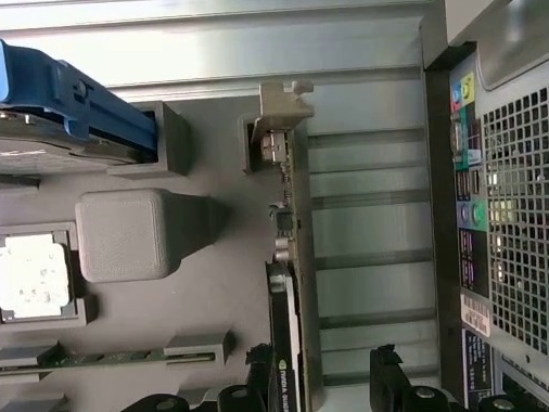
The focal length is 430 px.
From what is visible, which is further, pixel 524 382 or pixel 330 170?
pixel 330 170

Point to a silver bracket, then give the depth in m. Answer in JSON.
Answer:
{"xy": [278, 117], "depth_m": 0.156}

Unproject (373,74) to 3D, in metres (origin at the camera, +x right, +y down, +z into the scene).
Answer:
(0.064, -0.084, 0.273)

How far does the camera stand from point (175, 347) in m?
0.253

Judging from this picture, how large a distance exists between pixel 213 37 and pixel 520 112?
0.611 feet

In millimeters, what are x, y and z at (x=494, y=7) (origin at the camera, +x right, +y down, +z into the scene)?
(92, -83, 176)

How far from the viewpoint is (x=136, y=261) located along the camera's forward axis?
131 millimetres

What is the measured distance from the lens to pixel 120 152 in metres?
0.203

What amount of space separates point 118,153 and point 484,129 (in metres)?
0.180

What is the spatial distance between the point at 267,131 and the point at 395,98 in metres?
0.120

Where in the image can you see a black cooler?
[282, 376]

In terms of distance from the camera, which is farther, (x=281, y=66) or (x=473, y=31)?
(x=281, y=66)

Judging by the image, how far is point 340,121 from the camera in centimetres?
27.5

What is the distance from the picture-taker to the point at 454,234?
255 mm

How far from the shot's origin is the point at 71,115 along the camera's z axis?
0.455 feet

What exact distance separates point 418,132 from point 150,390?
0.789ft

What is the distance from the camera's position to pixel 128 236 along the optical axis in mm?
131

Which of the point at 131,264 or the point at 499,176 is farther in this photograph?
the point at 499,176

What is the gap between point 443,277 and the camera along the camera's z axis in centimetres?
25.6
